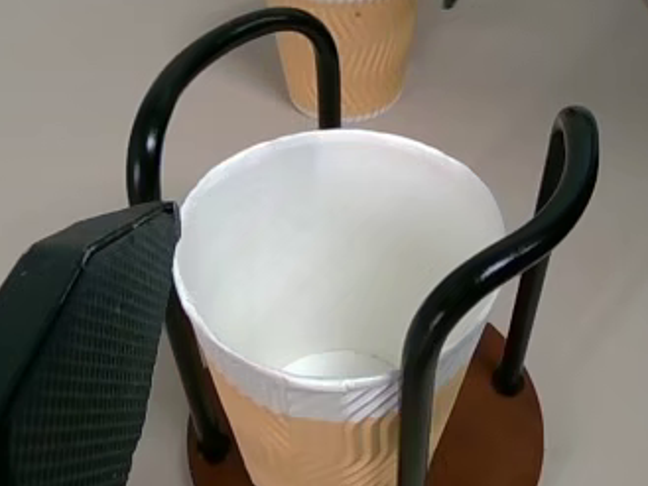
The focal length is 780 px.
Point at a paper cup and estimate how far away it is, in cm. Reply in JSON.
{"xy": [318, 243], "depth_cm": 21.8}
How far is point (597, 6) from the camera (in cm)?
40.1
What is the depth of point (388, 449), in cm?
17.5
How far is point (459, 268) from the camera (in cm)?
13.7
